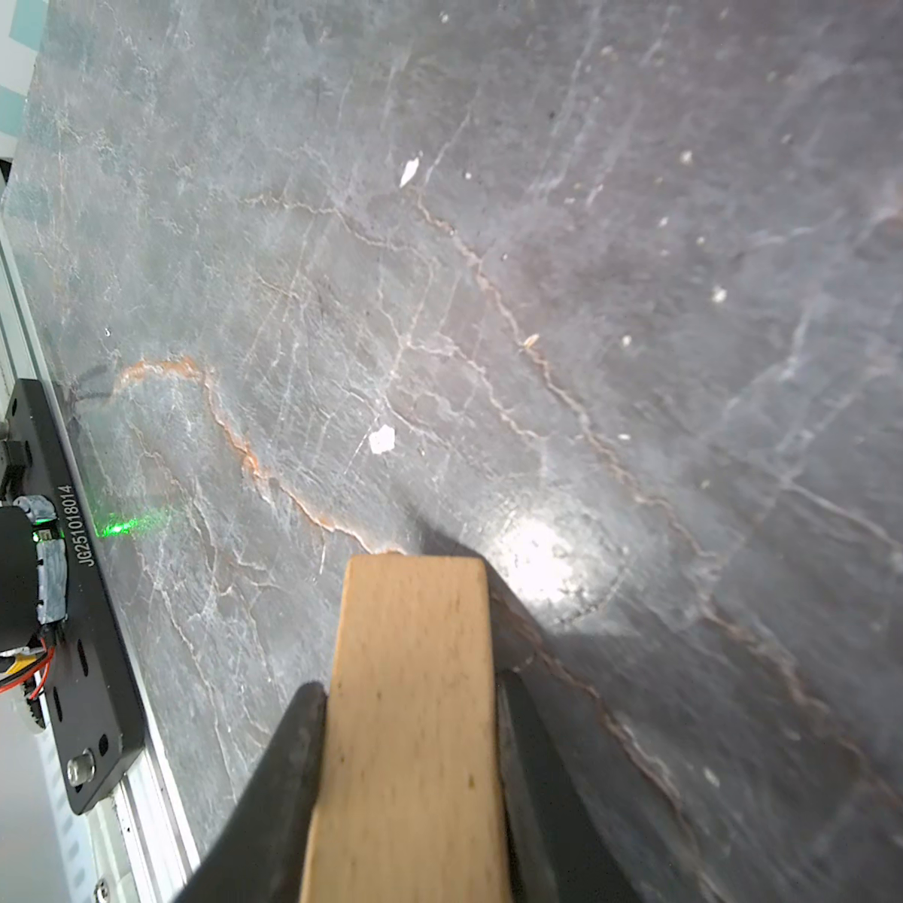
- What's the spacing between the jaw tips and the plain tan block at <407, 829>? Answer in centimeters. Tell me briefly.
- Close to 2.6 cm.
